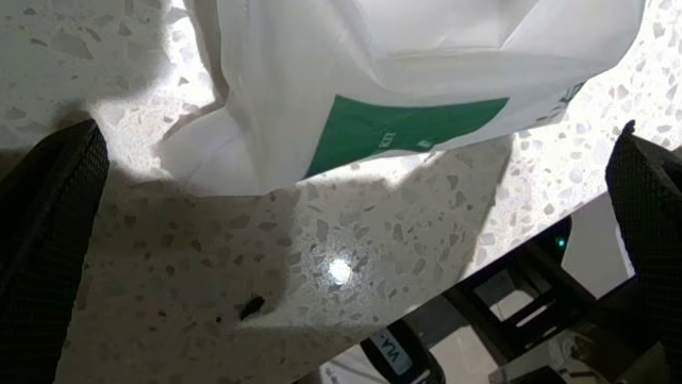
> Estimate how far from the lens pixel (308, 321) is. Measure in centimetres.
15.9
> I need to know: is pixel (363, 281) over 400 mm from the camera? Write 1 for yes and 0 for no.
0
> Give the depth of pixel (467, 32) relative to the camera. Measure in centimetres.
13.8
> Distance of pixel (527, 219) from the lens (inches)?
6.7
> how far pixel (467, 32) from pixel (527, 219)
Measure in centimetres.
5.5
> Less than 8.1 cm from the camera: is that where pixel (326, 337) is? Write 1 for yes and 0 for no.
0
